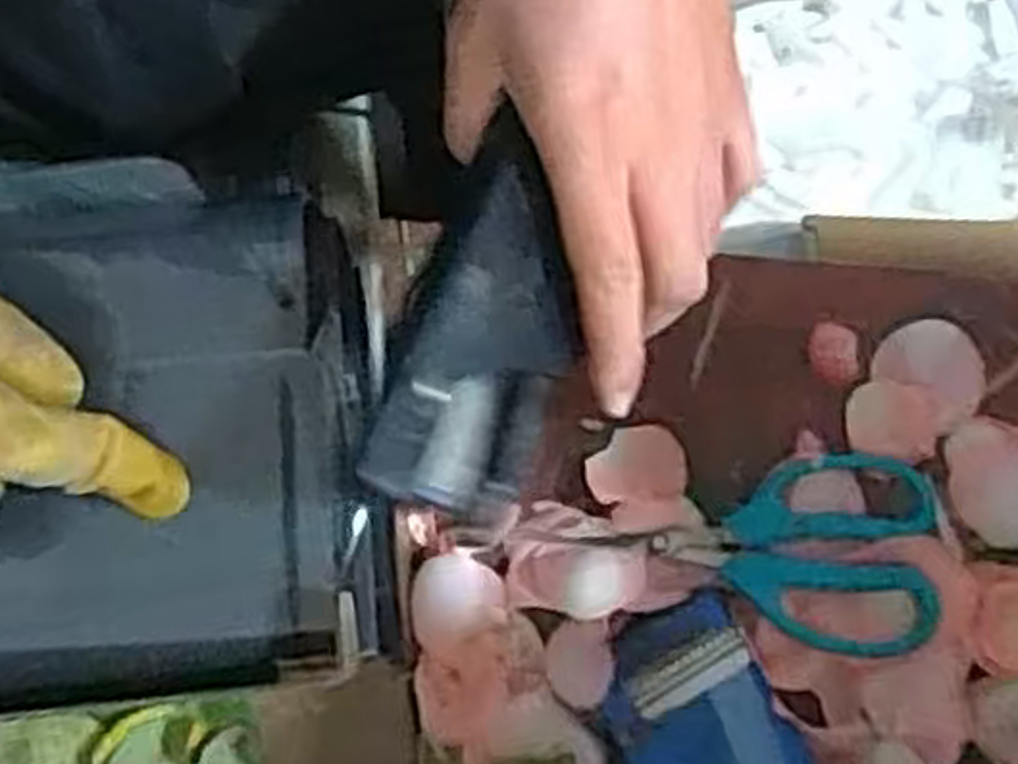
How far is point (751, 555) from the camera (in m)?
0.540
